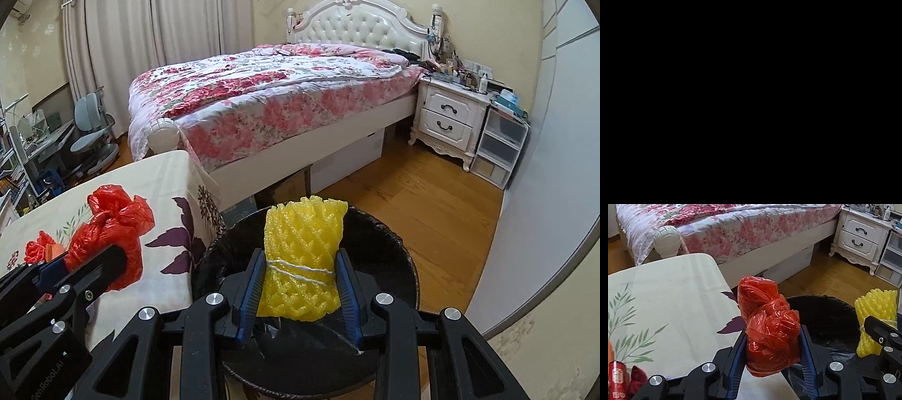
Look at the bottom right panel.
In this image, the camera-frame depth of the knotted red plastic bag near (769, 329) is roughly 10.2 cm.
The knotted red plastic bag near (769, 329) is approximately 3.3 cm in width.
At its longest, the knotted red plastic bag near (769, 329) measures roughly 6.4 cm.
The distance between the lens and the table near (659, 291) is 25.3 cm.
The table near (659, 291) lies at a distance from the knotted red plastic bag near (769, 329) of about 23.7 cm.
